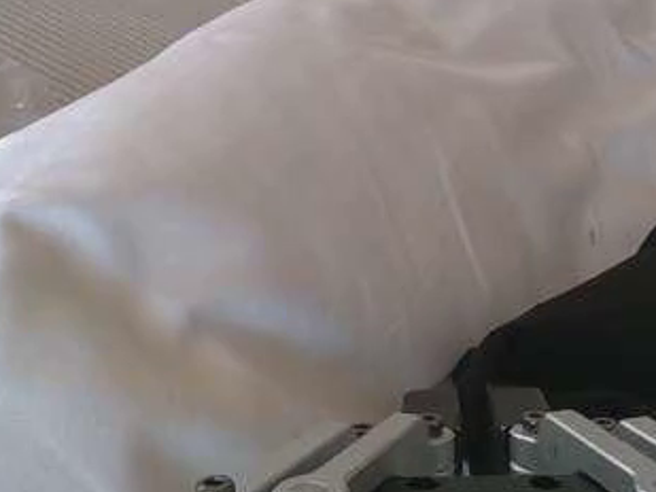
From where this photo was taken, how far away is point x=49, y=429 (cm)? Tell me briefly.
From where the picture was taken, point x=49, y=429 is about 15.1 centimetres away.
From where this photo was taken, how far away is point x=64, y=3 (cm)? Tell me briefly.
From where the picture was taken, point x=64, y=3 is about 72.1 centimetres away.
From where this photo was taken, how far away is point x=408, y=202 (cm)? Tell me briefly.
From where the picture was taken, point x=408, y=202 is about 25.5 centimetres away.
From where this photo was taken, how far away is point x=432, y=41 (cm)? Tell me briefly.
From where the picture was taken, point x=432, y=41 is about 36.6 centimetres away.
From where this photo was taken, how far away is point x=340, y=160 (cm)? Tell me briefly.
From where the picture was taken, point x=340, y=160 is about 25.2 centimetres away.
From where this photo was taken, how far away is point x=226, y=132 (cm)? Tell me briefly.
From where the picture was taken, point x=226, y=132 is about 23.7 centimetres away.
